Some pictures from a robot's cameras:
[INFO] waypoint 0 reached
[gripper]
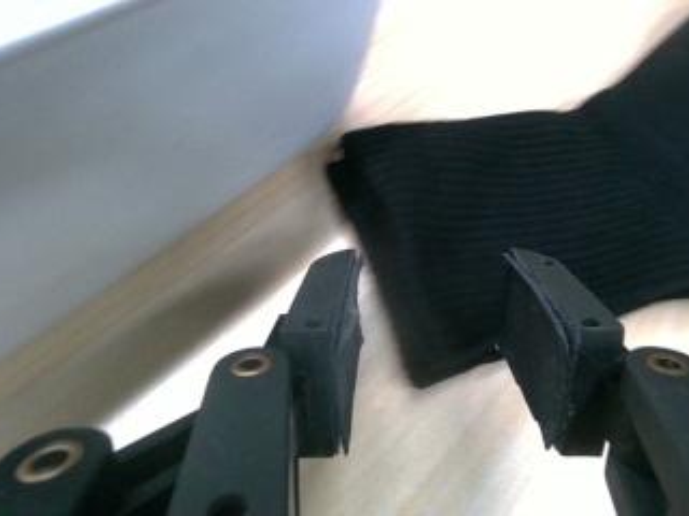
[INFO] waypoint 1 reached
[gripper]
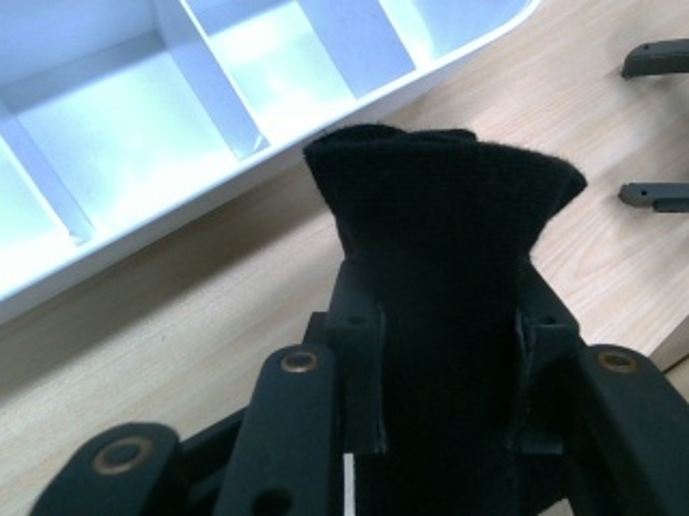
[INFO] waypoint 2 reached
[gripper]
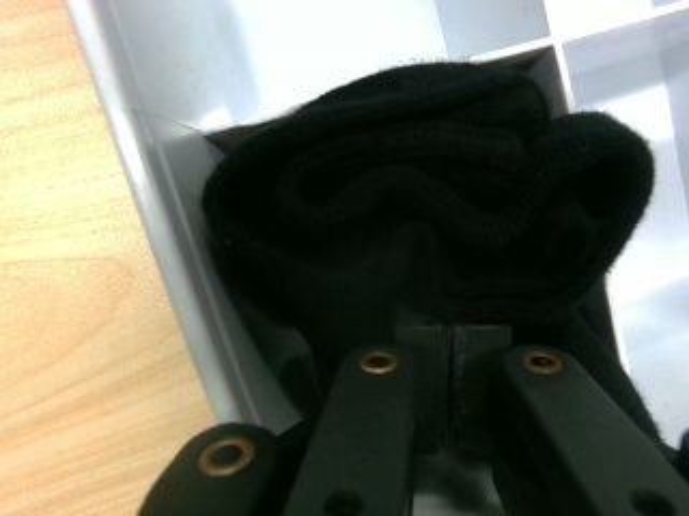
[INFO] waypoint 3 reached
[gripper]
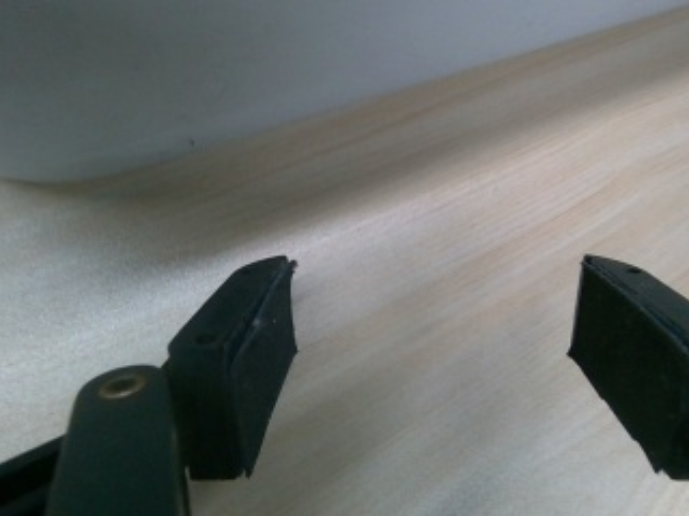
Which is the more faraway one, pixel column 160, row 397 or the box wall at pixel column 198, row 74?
the box wall at pixel column 198, row 74
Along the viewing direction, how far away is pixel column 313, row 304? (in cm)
12.0 cm
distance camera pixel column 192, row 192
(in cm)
11.9 cm
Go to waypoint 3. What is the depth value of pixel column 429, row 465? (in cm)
11.9 cm
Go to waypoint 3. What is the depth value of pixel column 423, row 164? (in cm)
13.5 cm
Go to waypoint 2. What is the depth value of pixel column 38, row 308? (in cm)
13.3 cm
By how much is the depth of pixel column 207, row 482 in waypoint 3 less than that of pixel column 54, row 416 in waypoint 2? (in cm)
3.9 cm
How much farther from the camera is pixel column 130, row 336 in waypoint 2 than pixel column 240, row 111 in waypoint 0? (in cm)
4.0 cm
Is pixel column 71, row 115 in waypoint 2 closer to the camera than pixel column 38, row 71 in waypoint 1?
yes
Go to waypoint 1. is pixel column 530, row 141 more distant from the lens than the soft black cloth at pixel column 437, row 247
yes
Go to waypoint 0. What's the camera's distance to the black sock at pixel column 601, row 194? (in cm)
15.7 cm
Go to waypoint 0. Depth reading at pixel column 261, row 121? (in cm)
10.6 cm
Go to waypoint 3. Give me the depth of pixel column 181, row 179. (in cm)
11.9 cm
